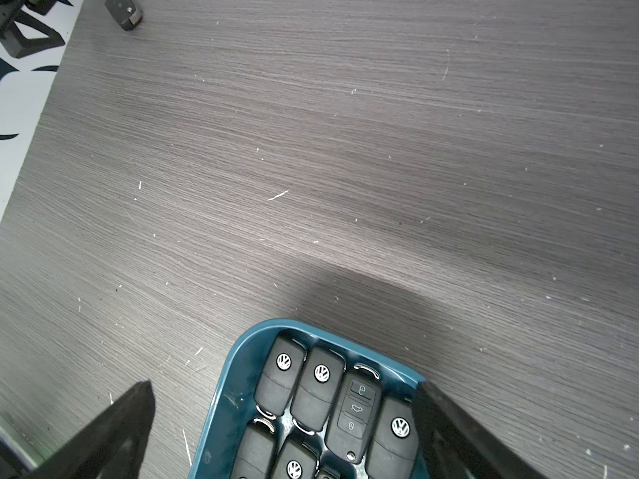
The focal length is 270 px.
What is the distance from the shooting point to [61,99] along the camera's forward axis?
0.39 meters

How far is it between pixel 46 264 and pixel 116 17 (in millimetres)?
349

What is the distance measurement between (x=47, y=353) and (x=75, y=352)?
5.2 centimetres

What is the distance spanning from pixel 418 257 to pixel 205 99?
29.8 cm

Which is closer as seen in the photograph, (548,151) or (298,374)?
(298,374)

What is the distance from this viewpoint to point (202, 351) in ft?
0.90

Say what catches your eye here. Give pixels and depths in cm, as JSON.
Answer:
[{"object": "key", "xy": [124, 15], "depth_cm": 36.2}]

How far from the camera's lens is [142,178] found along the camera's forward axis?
12.79 inches

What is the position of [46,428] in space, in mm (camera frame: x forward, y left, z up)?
(300, 343, -222)

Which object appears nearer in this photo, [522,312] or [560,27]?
[522,312]

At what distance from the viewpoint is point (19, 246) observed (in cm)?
35.9

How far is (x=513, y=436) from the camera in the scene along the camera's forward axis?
0.21 metres

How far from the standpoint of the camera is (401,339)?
0.778 ft

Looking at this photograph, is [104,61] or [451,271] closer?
[451,271]

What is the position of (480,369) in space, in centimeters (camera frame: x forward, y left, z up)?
(22.3, -12.4, -9.5)

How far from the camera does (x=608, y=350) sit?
0.693 feet

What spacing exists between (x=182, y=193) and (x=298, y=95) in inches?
6.72

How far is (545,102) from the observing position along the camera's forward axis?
243 millimetres
